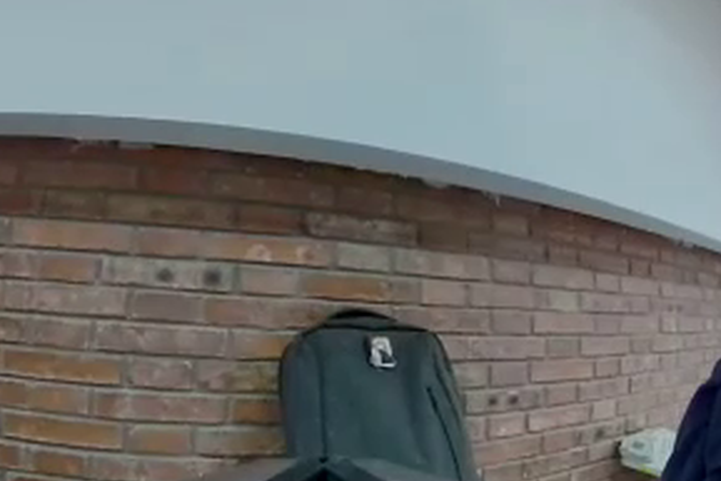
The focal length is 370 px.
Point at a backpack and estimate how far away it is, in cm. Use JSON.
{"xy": [365, 385], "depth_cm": 53.4}
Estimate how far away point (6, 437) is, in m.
0.537
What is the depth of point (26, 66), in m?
0.468
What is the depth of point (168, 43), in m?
0.521
